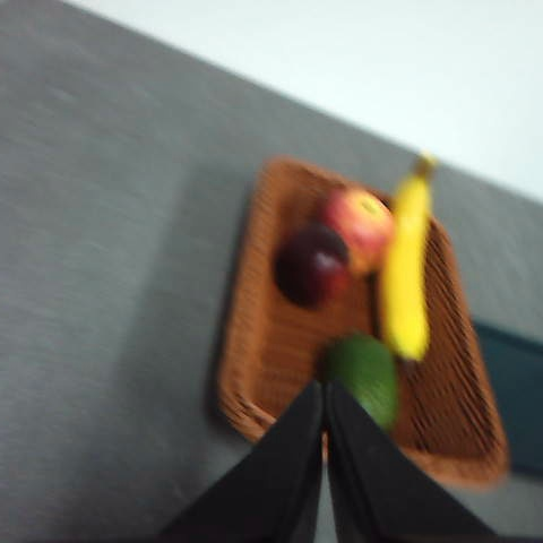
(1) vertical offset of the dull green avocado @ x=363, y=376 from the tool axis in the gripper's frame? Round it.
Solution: The TCP, moving up or down in the end effector's frame to center on the dull green avocado @ x=363, y=376, needs to go 11 cm down.
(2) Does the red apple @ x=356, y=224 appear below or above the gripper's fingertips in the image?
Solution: In the image, the red apple @ x=356, y=224 is above the gripper's fingertips.
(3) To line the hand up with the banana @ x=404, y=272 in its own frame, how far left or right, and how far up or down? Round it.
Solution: The sideways and vertical offset from the gripper's axis to the banana @ x=404, y=272 is 7 cm to the right and 9 cm down.
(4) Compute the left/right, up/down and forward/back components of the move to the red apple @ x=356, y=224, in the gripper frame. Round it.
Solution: The hand-frame displacement from the fingertips to the red apple @ x=356, y=224 is 3 cm to the right, 4 cm down and 32 cm forward.
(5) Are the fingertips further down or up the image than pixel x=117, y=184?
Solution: In the image, the fingertips appear further down.
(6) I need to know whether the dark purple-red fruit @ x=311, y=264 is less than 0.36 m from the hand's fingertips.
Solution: Yep
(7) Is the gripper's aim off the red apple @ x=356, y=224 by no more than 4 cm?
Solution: Nope
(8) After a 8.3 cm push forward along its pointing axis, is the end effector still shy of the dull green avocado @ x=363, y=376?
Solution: Yep
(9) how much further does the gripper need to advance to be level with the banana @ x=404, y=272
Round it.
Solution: About 32 cm along the axis.
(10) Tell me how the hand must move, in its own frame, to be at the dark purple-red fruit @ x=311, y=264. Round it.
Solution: Move 1 cm to the left, 6 cm down and 27 cm forward.
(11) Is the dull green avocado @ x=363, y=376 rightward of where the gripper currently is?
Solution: Yep
